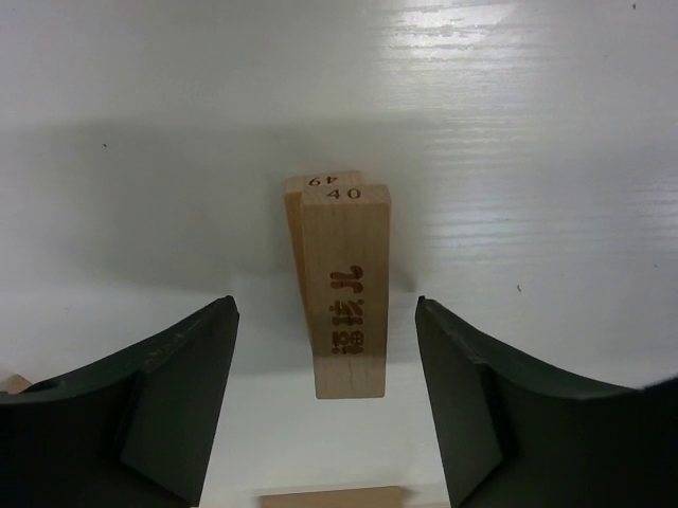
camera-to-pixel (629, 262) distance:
15.4 centimetres
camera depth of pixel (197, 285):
15.6 centimetres
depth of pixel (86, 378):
7.7 centimetres
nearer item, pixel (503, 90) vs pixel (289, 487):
pixel (503, 90)
